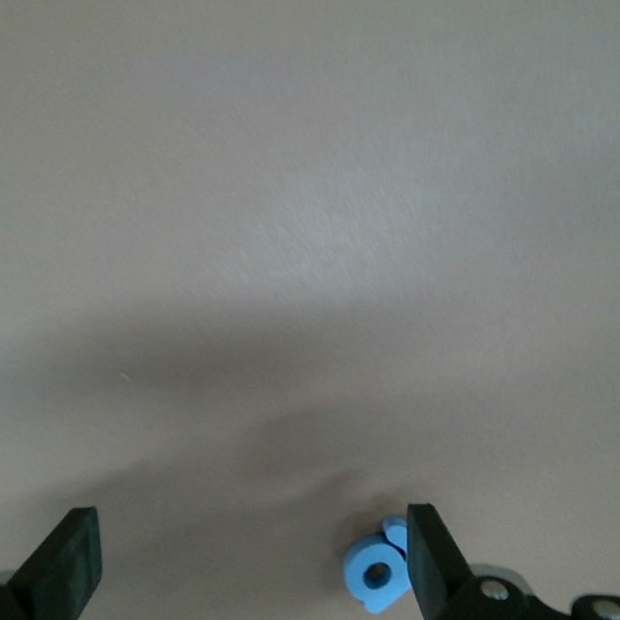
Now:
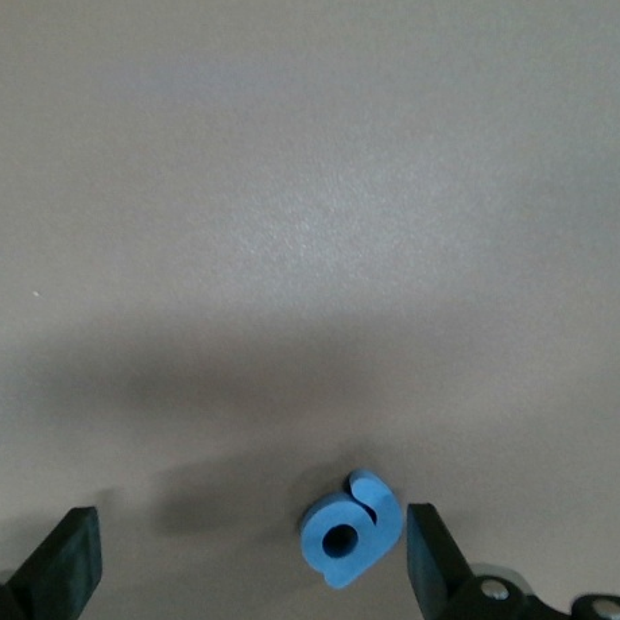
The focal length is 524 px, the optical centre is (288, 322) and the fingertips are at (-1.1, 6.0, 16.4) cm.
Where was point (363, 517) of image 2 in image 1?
[396, 556]
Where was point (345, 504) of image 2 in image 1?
[381, 546]
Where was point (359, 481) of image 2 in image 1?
[392, 528]
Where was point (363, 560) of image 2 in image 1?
[395, 590]
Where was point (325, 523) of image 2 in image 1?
[365, 561]
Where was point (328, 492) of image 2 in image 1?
[366, 535]
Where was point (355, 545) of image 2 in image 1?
[389, 578]
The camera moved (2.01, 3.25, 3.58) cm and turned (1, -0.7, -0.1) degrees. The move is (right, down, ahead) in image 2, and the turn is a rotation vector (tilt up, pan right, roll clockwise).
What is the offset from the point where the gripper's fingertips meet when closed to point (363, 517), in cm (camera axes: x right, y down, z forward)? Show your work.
Same point in image 1: (396, 556)
Lens distortion: small
With the camera's turn undone = (396, 556) rotated by (-1, 0.7, 0.1) degrees = (403, 568)
Shift in y = 568 - 517 = 51 px
Pixels from centre = 568 - 322 = 246 px
Depth = (focal length × move down - pixels from centre × move ahead) / shift = (524 × 3.25 - 246 × 3.58) / 51 = (1703 - 880.68) / 51 = 822.32 / 51 = 16.1 cm
Right of the camera = (x - centre x) × depth / focal length = (363 - 288) × 16.1 / 524 = 2.3 cm
Down from the camera = (y - centre y) × depth / focal length = (517 - 322) × 16.1 / 524 = 6.0 cm
From the fingertips = (right, down, depth) - fingertips = (2.3, 6.0, 16.1) - (-1.1, 6.0, 16.4) = (3.4, 0.0, -0.3) cm
Between the fingers? maybe
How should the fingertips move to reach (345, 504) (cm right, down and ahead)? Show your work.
Same point in image 1: (381, 546)
Lens distortion: small
With the camera's turn undone = (381, 546) rotated by (-1, 0.7, 0.1) degrees = (388, 558)
Shift in y = 558 - 504 = 54 px
Pixels from centre = 558 - 322 = 236 px
Depth = (focal length × move down - pixels from centre × move ahead) / shift = (524 × 3.25 - 236 × 3.58) / 54 = (1703 - 844.88) / 54 = 858.12 / 54 = 15.9 cm
Right of the camera = (x - centre x) × depth / focal length = (345 - 288) × 15.9 / 524 = 1.7 cm
Down from the camera = (y - centre y) × depth / focal length = (504 - 322) × 15.9 / 524 = 5.5 cm
From the fingertips = (right, down, depth) - fingertips = (1.7, 5.5, 15.9) - (-1.1, 6.0, 16.4) = (2.8, -0.5, -0.5) cm
Between the fingers? maybe
